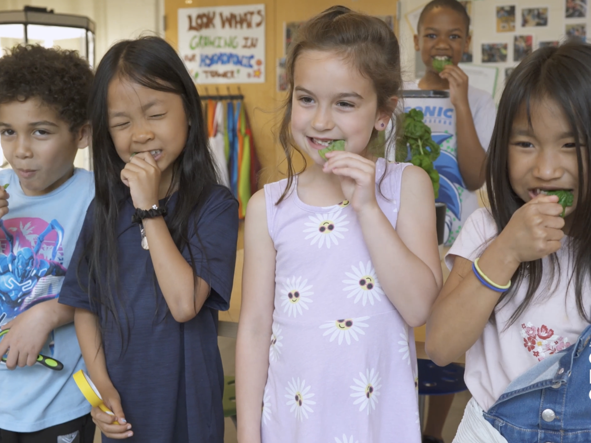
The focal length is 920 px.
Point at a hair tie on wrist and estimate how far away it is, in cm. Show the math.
Position in the image: (488, 280)
Opposite edges: (472, 267), (504, 291)
Span in pixels = sqrt((504 - 472)**2 + (291 - 267)**2) = 40 px
Physical span ~ 6.0 cm
Depth = focal length * physical span / span in pixels = 920 * 6.0 / 40 = 138.0 cm
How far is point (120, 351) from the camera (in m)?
1.597
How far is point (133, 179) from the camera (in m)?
1.576
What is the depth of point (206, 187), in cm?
163.7
